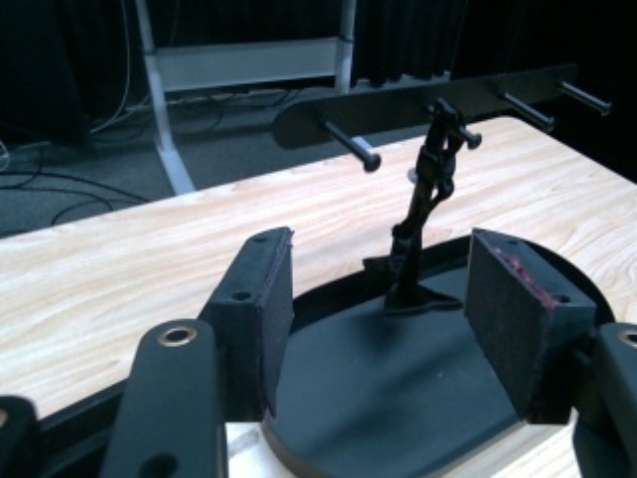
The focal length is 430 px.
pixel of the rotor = Not in the image.
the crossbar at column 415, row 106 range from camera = 23.2 cm.
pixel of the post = column 353, row 146
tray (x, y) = column 385, row 389
